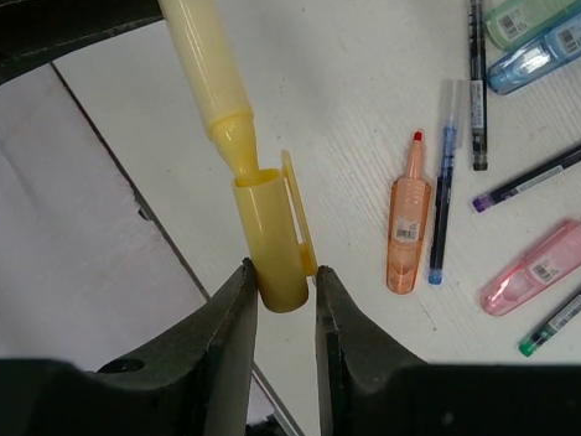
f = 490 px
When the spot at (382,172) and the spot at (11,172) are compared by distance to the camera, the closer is the spot at (382,172).
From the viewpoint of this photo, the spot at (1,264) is 20.0 inches away.
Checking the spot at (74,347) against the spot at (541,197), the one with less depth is the spot at (541,197).
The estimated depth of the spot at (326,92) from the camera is 13.5 inches.
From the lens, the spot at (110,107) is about 16.0 inches away.
